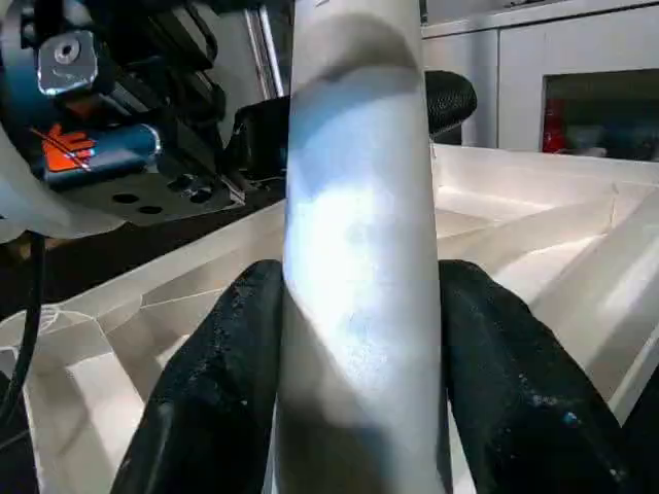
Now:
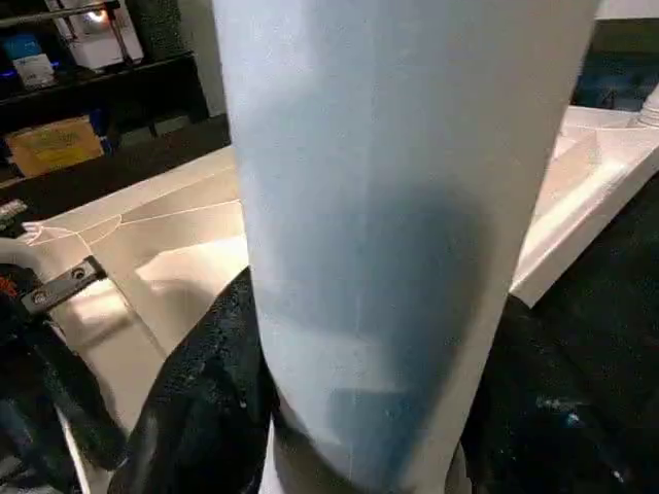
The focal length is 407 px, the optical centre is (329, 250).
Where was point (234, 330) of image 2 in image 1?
on the gripper
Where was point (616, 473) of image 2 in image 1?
on the gripper
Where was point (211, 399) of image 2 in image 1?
on the gripper
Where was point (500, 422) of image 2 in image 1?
on the gripper
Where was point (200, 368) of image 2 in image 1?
on the gripper
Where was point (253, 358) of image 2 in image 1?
on the gripper
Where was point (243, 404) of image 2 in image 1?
on the gripper
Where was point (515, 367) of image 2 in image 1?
on the gripper
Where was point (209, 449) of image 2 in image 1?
on the gripper
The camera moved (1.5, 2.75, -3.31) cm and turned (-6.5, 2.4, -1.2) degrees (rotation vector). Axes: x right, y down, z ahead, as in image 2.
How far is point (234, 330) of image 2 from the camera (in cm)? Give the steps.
Match in image 1: it moves with the camera, so can't triangulate
Depth by eye ≈ 7.2 cm
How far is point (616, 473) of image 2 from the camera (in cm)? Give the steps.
Match in image 1: it moves with the camera, so can't triangulate
Depth by eye ≈ 5.3 cm
